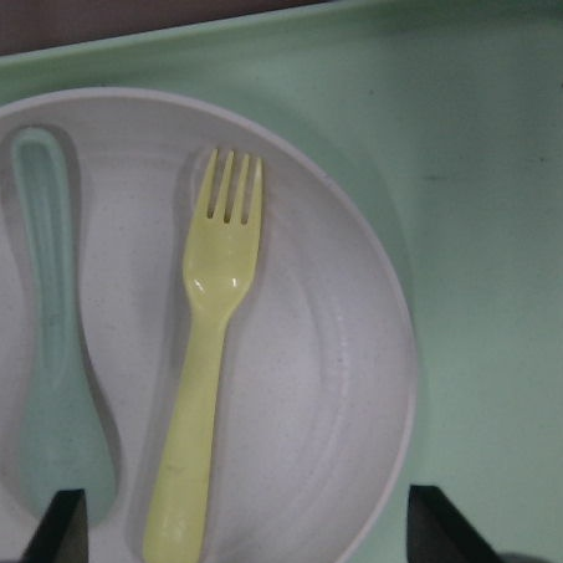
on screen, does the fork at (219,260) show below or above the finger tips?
Above
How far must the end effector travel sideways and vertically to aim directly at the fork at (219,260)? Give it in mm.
Left: 6 millimetres, up: 67 millimetres
